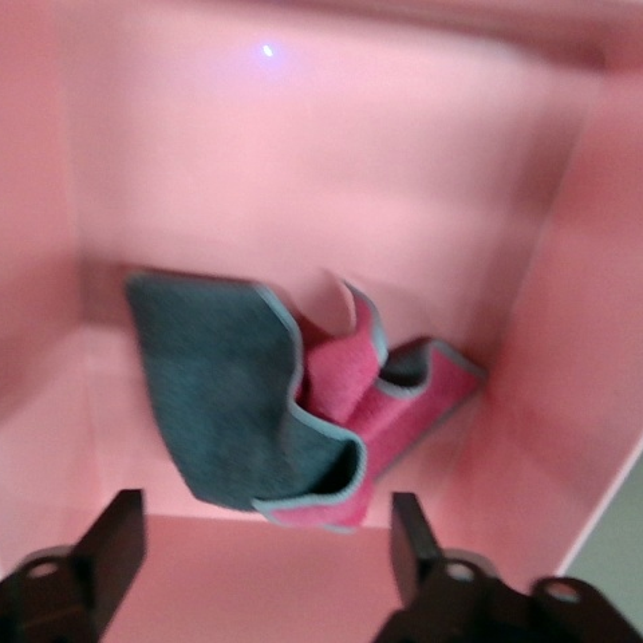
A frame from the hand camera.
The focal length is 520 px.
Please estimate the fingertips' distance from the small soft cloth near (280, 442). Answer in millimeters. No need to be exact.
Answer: 85
